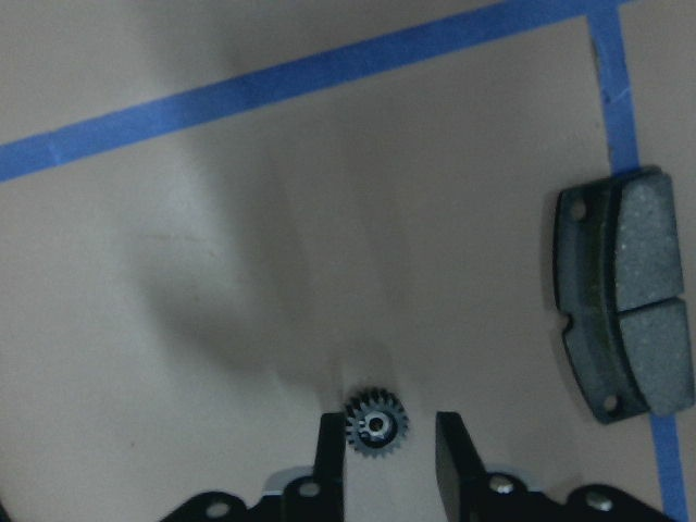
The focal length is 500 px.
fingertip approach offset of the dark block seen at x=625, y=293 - 13 mm
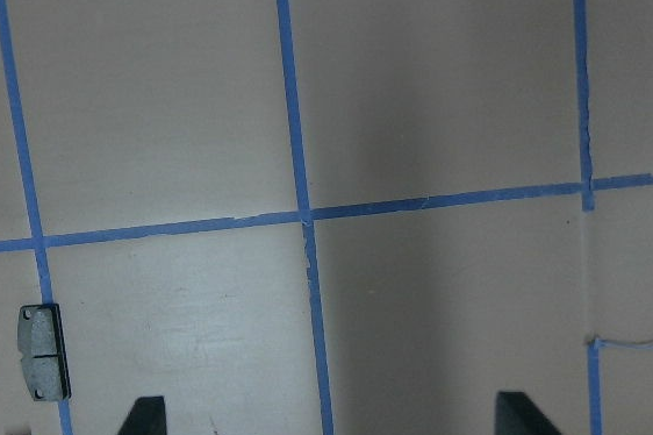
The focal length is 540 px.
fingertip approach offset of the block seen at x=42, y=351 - 310 mm
